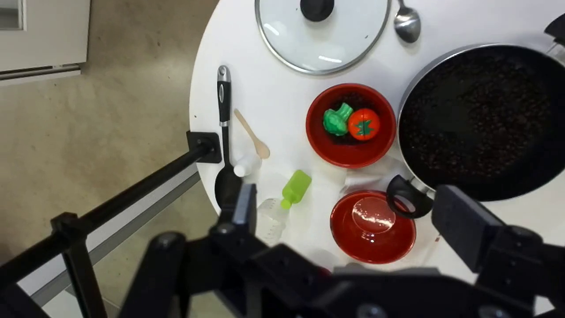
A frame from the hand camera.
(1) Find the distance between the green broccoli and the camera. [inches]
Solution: about 24.0 inches
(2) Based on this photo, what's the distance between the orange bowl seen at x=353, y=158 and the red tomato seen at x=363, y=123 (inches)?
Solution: about 3.1 inches
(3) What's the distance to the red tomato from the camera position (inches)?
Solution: about 23.1 inches
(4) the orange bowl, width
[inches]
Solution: about 6.5 inches
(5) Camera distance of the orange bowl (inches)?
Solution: about 24.9 inches
